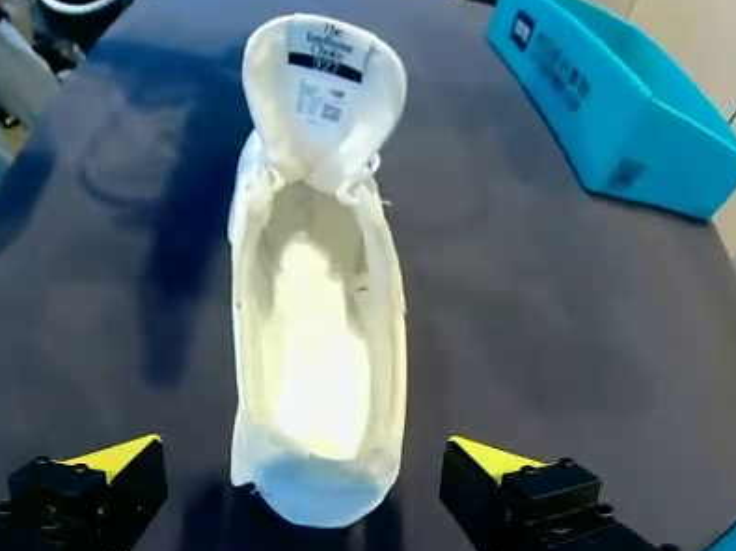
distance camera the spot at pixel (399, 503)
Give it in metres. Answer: Close to 0.207 metres.
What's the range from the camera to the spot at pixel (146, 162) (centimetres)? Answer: Estimated at 30.9 centimetres.
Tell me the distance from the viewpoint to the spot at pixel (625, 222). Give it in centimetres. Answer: Roughly 38.0 centimetres from the viewpoint.
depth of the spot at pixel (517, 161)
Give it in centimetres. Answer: The spot at pixel (517, 161) sits about 38.9 centimetres away.
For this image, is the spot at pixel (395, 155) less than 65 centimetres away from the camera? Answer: yes
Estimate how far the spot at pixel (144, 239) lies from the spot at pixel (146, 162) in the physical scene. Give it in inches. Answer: ~3.6 inches
